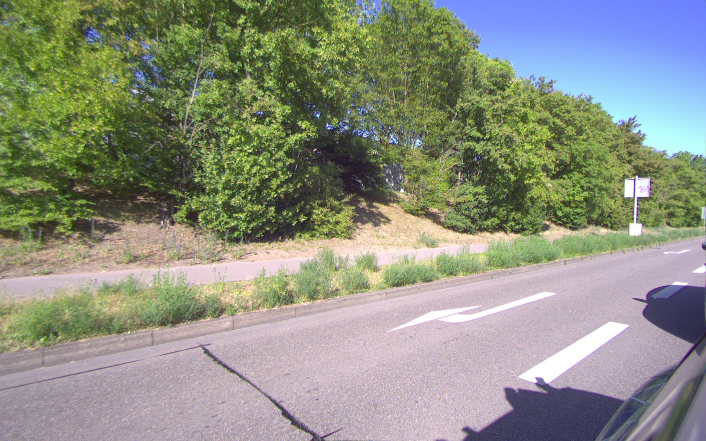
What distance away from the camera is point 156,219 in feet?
34.0

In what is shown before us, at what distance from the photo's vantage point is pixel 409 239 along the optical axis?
14745 millimetres

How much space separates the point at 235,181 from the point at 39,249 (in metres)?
4.38

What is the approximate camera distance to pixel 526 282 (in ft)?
29.1

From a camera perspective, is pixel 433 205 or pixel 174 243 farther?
pixel 433 205

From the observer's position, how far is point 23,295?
510 centimetres

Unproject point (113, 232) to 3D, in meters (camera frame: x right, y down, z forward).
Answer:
(-5.96, 0.39, 9.26)

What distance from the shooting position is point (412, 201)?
1890cm

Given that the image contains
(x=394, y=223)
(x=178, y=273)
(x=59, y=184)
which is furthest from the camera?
(x=394, y=223)

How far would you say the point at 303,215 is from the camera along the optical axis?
13625 mm

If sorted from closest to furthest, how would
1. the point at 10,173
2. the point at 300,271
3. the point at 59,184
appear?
the point at 300,271 < the point at 10,173 < the point at 59,184

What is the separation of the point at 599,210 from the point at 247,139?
3175 centimetres

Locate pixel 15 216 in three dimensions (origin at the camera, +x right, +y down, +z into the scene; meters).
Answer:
(-7.25, 0.00, 7.97)

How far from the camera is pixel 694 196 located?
56003 mm

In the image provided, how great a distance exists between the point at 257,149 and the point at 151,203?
3543 millimetres

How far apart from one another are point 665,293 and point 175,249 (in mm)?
10827

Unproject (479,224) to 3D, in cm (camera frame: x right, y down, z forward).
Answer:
(664, 39, 1850)

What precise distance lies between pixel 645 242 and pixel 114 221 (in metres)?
25.9

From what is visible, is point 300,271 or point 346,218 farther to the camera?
point 346,218

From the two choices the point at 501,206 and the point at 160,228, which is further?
the point at 501,206

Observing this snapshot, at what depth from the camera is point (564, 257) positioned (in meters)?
13.1

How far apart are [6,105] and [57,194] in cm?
209

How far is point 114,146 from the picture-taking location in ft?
33.2
